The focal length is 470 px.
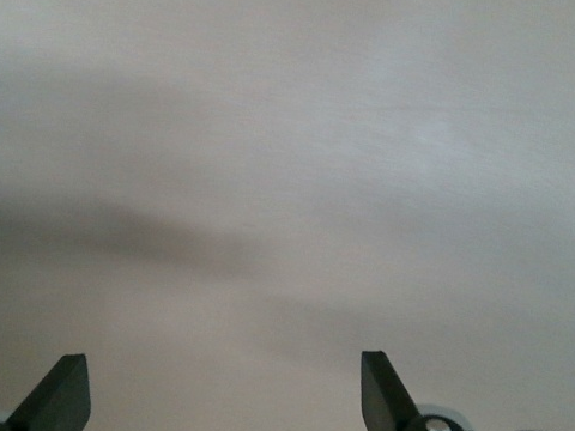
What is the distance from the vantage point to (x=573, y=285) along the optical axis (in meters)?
0.313

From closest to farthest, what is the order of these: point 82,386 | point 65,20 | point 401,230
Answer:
point 82,386, point 65,20, point 401,230

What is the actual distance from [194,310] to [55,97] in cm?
14.5

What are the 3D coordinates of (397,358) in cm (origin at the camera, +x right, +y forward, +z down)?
(6.9, 30.5, 9.1)

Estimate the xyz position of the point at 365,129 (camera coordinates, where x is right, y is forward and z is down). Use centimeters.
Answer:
(4.5, 26.9, -5.0)

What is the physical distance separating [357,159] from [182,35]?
12.1 centimetres

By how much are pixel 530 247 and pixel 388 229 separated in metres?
0.094

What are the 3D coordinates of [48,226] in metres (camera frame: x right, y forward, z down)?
(-0.136, 0.256, 0.007)

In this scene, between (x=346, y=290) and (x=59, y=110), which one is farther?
(x=346, y=290)

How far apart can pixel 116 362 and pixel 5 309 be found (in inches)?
2.83

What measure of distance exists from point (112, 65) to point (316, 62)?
11.3 centimetres

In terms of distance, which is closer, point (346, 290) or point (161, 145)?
point (161, 145)

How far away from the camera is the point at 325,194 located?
0.274m

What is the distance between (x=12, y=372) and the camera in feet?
0.886

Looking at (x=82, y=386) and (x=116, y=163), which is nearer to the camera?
(x=82, y=386)

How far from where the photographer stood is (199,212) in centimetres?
26.6

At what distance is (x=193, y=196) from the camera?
10.37 inches

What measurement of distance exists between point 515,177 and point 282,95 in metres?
0.151

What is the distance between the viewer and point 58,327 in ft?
0.881

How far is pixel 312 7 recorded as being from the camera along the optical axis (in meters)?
0.249

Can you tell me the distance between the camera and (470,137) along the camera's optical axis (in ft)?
0.913

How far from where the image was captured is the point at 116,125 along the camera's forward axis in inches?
9.78

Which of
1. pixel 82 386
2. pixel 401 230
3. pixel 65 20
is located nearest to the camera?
pixel 82 386
